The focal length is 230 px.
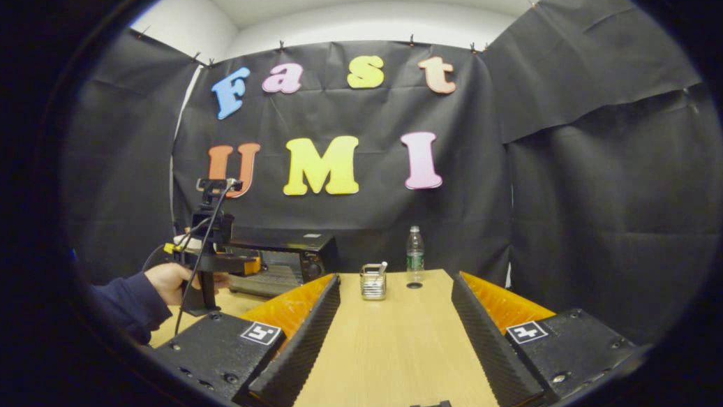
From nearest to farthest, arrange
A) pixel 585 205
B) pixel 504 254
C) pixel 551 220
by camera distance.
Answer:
pixel 585 205, pixel 551 220, pixel 504 254

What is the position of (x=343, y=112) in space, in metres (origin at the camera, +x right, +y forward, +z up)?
(-0.105, 1.041, 0.517)

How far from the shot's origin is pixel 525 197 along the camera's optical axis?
2.718ft

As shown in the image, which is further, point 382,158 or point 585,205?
point 382,158

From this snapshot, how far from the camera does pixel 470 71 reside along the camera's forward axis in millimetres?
971

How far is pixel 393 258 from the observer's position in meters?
0.992

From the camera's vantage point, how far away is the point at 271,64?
3.430 feet

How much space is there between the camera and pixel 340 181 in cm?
102.9

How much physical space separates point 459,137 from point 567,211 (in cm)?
64.7

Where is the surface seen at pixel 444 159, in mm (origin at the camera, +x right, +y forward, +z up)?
(389, 980, 234)

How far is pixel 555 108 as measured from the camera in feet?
1.819

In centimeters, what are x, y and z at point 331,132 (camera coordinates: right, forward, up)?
(-15.6, 103.7, 38.9)

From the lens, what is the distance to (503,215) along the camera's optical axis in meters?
0.939

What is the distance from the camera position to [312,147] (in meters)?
1.036

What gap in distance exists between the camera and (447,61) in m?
0.996

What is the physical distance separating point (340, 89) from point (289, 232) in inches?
33.50

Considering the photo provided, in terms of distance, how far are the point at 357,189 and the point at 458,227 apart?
51.2 centimetres

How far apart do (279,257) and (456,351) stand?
53.0cm

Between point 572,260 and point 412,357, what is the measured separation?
715mm

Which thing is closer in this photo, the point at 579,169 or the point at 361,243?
the point at 579,169

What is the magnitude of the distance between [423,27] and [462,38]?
30.5 centimetres

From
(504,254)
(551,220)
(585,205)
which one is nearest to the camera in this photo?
(585,205)

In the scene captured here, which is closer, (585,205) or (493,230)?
(585,205)
